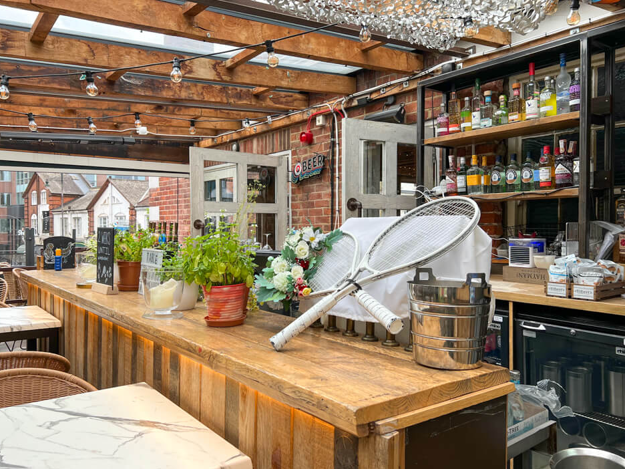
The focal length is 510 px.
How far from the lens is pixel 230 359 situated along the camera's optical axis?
3.39 ft

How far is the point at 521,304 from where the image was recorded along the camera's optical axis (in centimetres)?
226

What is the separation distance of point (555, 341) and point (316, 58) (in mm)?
2171

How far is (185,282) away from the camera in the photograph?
4.70ft

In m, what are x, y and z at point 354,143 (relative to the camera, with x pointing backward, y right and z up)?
(-3.46, 0.29, 0.62)

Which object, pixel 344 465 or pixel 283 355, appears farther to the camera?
pixel 283 355

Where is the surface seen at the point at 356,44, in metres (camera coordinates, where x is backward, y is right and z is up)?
(-3.35, 0.29, 1.26)

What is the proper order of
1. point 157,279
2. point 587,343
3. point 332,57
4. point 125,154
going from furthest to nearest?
point 125,154, point 332,57, point 587,343, point 157,279

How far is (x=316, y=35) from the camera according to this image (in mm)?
3210

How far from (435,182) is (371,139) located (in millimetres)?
526

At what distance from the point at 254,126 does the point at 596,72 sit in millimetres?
3424

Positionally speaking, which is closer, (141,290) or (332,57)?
(141,290)

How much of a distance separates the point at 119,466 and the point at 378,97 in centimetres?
343

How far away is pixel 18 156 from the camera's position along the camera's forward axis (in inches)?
237

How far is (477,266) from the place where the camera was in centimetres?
110

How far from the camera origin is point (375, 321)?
1182 mm

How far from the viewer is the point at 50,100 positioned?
15.0 ft

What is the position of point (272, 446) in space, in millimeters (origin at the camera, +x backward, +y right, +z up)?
(-1037, -83, -434)

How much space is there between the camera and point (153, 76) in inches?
165

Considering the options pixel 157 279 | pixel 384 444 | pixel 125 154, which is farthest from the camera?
pixel 125 154

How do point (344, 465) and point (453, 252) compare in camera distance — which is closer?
point (344, 465)

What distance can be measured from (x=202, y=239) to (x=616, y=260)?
2005 millimetres

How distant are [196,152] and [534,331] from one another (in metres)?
3.27
